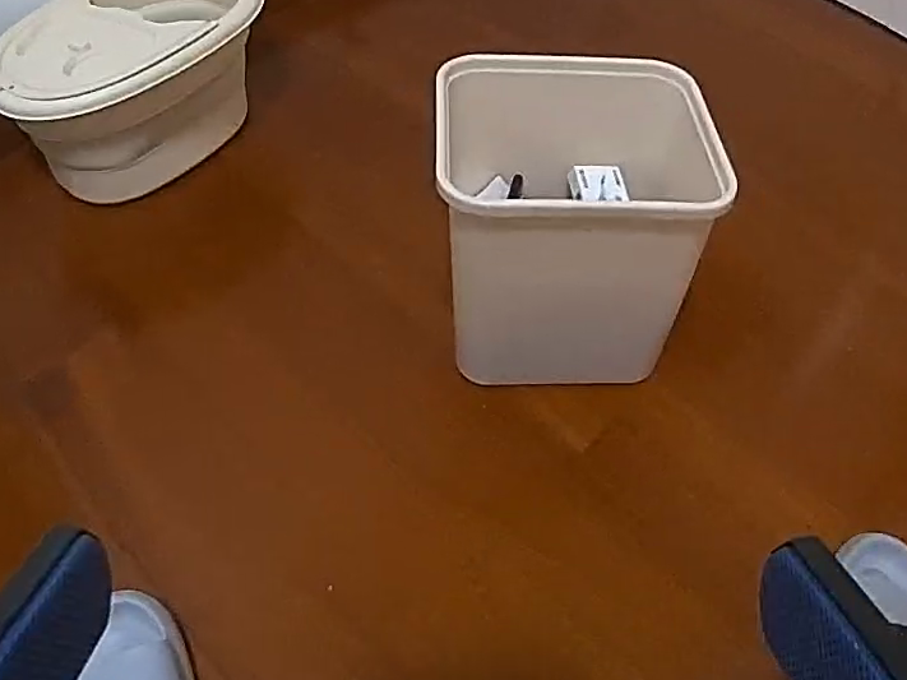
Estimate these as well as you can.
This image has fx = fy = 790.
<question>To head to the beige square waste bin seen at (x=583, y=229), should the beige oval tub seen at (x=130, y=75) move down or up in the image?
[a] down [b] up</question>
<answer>[a] down</answer>
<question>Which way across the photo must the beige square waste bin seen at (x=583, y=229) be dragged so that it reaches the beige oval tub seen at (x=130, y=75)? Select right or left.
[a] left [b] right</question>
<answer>[a] left</answer>
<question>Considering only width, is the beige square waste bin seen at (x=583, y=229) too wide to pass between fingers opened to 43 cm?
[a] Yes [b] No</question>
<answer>[b] No</answer>
